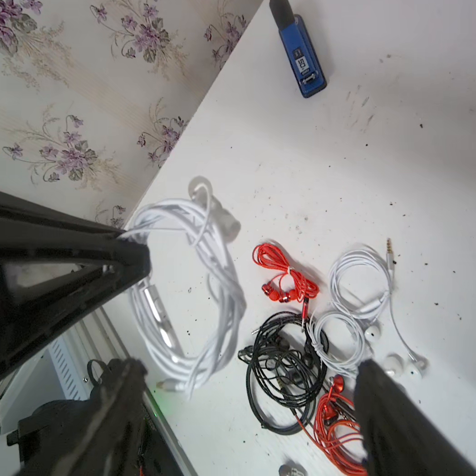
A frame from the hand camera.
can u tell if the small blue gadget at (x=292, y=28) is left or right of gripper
Going by the photo, right.
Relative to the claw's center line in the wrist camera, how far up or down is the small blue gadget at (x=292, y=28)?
You need 99 millimetres up.
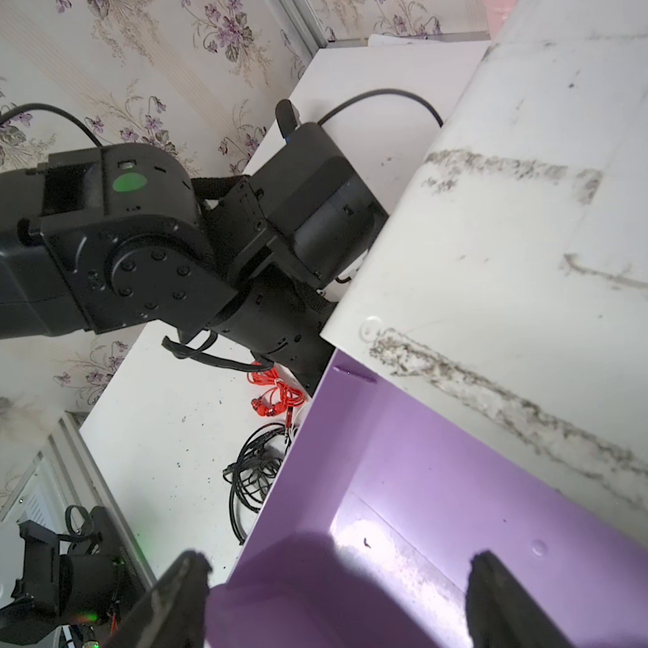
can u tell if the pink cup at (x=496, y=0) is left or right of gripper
Going by the photo, right.
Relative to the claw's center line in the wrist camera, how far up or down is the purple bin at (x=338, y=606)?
You need 118 millimetres down.
